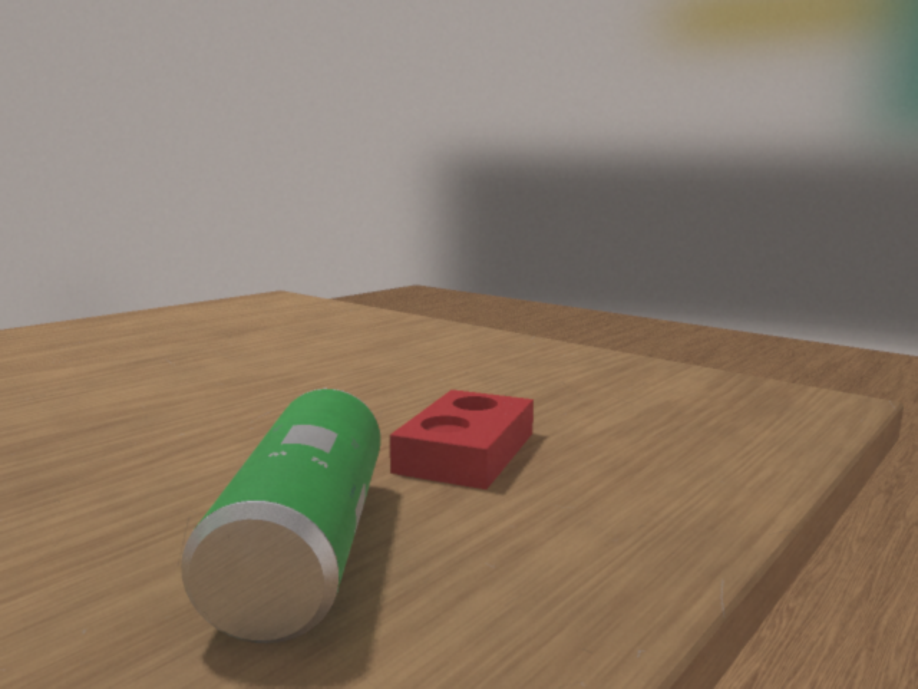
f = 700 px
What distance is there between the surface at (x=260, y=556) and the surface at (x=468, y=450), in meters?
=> 0.15 meters
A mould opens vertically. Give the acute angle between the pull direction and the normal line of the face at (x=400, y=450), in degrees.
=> 90°
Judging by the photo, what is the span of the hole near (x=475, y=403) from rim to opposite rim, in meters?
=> 0.03 meters
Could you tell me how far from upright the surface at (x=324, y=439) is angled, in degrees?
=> 65°
